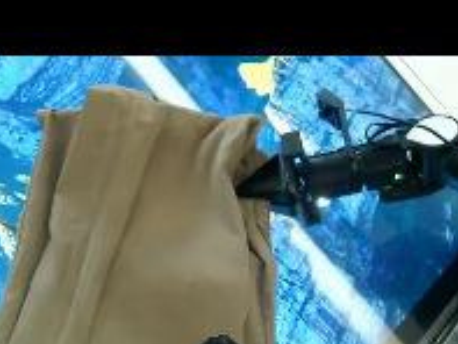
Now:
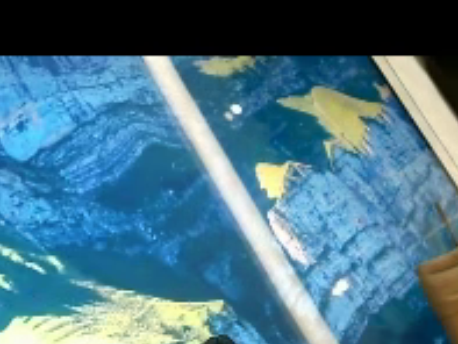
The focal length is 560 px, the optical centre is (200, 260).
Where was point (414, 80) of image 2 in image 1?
out of view
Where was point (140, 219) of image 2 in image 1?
hidden
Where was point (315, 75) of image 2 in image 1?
out of view
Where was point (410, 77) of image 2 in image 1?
out of view
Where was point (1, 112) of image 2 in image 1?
out of view
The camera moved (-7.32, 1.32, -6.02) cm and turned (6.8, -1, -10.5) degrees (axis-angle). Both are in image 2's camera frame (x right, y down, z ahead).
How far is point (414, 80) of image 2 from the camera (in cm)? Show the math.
Same point in image 1: out of view, so can't triangulate
Depth ≈ 113.9 cm
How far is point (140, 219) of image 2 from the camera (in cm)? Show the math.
Same point in image 1: hidden, so can't triangulate
Depth ≈ 71.6 cm
